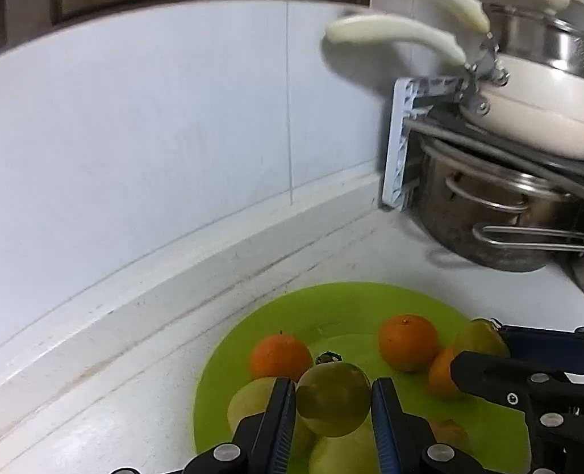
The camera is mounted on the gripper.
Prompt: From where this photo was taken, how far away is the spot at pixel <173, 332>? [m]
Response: 0.281 m.

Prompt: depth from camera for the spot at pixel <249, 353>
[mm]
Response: 239 mm.

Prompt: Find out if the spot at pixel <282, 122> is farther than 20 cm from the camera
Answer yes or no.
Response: Yes.

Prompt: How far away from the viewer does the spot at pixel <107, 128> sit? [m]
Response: 0.207 m.

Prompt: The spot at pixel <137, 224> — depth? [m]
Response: 0.253 m.

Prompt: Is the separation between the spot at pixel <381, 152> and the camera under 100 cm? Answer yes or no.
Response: Yes.

